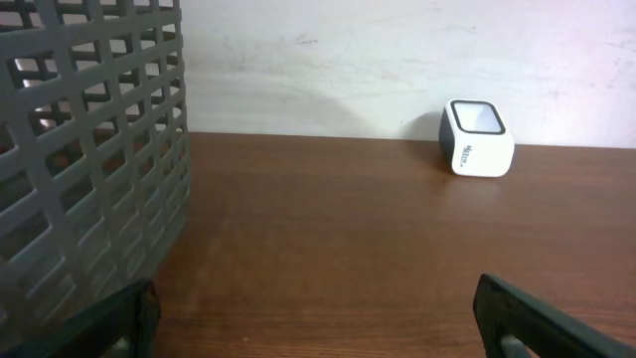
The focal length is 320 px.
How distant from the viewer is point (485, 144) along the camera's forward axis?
0.481 metres

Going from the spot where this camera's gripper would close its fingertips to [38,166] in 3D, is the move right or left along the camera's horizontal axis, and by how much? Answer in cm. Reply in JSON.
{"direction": "left", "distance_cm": 13.3}

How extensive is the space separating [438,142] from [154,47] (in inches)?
18.98

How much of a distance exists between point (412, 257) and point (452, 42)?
390 millimetres

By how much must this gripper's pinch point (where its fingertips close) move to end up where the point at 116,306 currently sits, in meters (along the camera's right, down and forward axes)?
(-0.047, -0.004, -0.020)

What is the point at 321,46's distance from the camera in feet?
1.809

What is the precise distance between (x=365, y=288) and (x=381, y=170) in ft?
0.797

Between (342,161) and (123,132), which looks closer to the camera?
(123,132)

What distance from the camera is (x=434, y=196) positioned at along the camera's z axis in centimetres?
45.7

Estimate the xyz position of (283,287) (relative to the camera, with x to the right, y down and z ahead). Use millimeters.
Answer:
(-33, 104, 309)

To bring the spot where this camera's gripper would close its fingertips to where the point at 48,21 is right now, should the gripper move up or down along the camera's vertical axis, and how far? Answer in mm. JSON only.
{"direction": "up", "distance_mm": 106}

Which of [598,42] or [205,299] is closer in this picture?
[205,299]

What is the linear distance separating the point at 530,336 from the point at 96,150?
0.739 ft

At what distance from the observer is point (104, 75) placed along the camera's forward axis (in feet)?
0.623

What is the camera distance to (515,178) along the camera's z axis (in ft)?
1.670

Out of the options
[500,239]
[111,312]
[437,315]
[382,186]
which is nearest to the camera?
[111,312]

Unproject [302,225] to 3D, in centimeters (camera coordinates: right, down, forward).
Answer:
(-1.9, 5.5, 39.2)

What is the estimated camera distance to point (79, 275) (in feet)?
0.638

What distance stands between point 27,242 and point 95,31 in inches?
4.63

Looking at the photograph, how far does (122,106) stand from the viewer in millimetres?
212

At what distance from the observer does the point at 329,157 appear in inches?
21.72

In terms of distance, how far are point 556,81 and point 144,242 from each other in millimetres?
681

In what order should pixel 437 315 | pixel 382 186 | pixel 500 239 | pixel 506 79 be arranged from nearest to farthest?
pixel 437 315, pixel 500 239, pixel 382 186, pixel 506 79

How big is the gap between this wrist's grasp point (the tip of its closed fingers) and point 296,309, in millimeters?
210

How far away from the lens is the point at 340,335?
268mm

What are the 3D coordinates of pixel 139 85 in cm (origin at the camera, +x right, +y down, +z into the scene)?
(-12.8, -6.8, 23.0)

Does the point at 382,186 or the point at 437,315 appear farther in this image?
the point at 382,186
